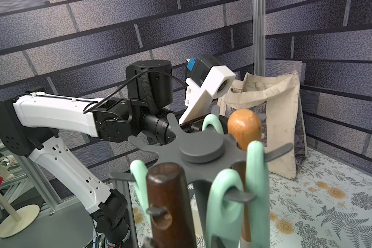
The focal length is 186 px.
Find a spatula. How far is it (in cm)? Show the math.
Position in the image: (168, 204)
Endpoints: (153, 239), (194, 232)
Size in pixels = √((194 - 153)² + (239 - 232)²) = 42 px
Actual size ≈ 1.9 cm
Distance = focal length · actual size / size in pixels = 186 · 1.9 / 42 = 8.4 cm
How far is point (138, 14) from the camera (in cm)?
63.3
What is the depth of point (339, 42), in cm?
56.6
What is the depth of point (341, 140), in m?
0.653
